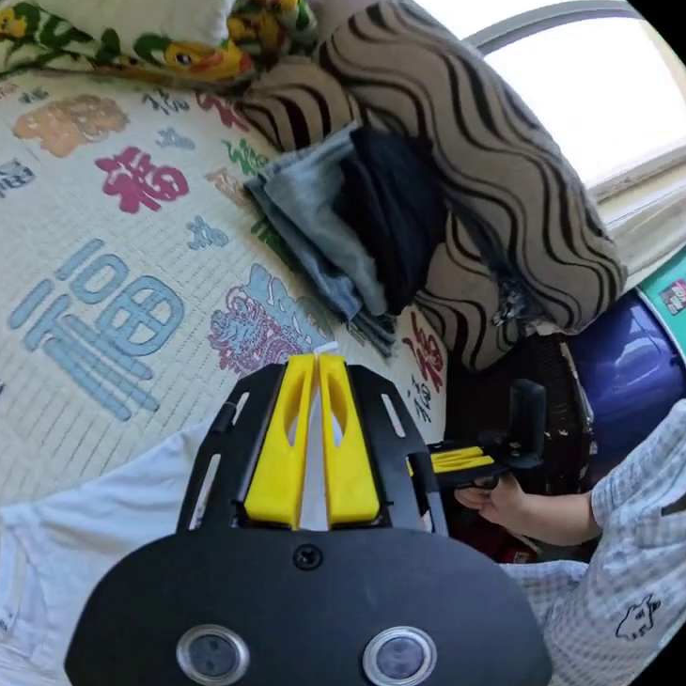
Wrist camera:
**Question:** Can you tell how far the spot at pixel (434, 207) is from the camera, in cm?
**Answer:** 54.2 cm

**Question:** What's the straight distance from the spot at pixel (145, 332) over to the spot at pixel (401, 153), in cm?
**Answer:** 54.4 cm

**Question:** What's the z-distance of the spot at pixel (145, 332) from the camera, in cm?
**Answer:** 22.0 cm

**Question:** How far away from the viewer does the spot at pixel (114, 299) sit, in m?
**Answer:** 0.203 m

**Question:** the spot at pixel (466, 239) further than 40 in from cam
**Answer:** Nope

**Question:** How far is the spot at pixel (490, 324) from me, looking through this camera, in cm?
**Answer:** 79.5 cm

